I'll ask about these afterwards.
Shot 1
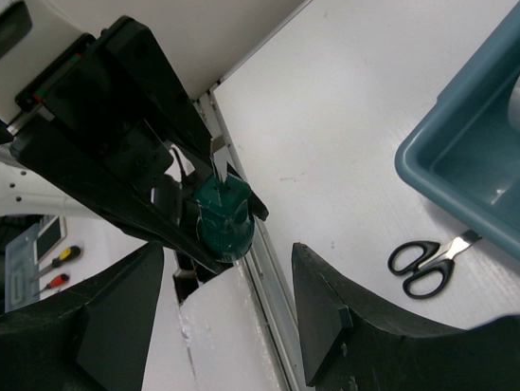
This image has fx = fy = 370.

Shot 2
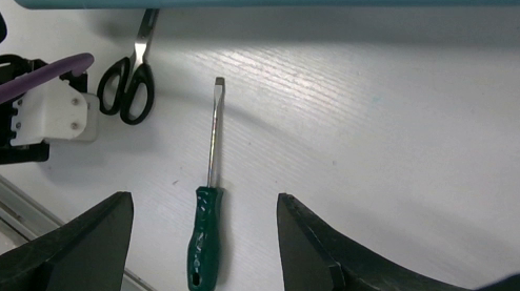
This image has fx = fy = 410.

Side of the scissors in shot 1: right.
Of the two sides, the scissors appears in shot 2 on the left.
